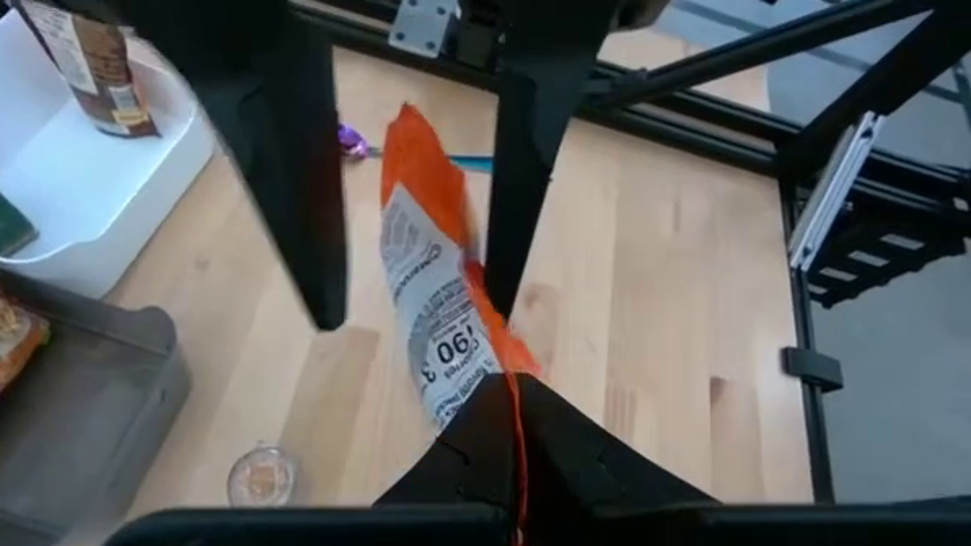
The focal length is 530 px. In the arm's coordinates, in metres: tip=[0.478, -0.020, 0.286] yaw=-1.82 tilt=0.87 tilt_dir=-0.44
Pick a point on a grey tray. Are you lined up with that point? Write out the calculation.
Grey tray: pixel (82, 418)
Where the gripper would land if lowered vertically: (376, 523)
Gap right in the image: about -0.195 m
Gap up in the image: about 0.059 m
Image right, in the arm's axes = (cos(yaw), sin(yaw)) = (cos(-1.82), sin(-1.82)) = (-0.247, -0.969)
Image up, in the arm's axes = (-sin(yaw), cos(yaw)) = (0.969, -0.247)
Move = gap right * image right + gap up * image up = -0.195 * (-0.247, -0.969) + 0.059 * (0.969, -0.247) = (0.105, 0.174) m
New position = tip + move = (0.478, -0.020) + (0.105, 0.174) = (0.583, 0.154) m
Length of the move = sqrt(0.105^2 + 0.174^2) = 0.203 m
Lined up (within 0.02 m)? 0.203 >= 0.02, so no
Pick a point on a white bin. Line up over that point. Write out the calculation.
White bin: pixel (96, 184)
Where the gripper would land if lowered vertically: (376, 523)
Gap right in the image: about -0.237 m
Gap up in the image: about 0.238 m
Image right, in the arm's axes = (cos(yaw), sin(yaw)) = (cos(-1.82), sin(-1.82)) = (-0.247, -0.969)
Image up, in the arm's axes = (-sin(yaw), cos(yaw)) = (0.969, -0.247)
Move = gap right * image right + gap up * image up = -0.237 * (-0.247, -0.969) + 0.238 * (0.969, -0.247) = (0.289, 0.171) m
New position = tip + move = (0.478, -0.020) + (0.289, 0.171) = (0.767, 0.151) m
Length of the move = sqrt(0.289^2 + 0.171^2) = 0.336 m
Lined up to begin with (within 0.02 m)? 0.336 >= 0.02, so no
